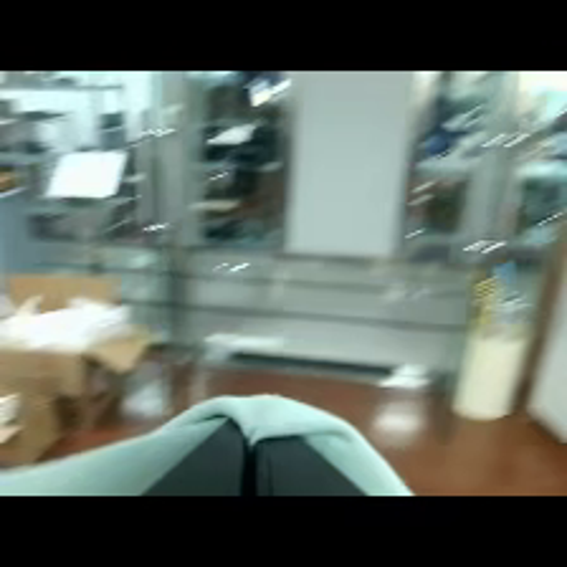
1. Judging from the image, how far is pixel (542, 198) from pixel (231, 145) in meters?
1.29 m
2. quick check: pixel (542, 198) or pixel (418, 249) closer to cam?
pixel (542, 198)
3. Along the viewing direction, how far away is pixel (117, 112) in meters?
2.69 m
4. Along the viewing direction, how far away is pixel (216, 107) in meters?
2.56 m
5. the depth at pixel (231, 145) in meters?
2.61 m
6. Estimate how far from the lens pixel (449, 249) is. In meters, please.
2.53 m
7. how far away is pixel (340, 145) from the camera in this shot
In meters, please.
2.40 m
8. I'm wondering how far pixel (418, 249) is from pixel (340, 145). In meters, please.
0.58 m
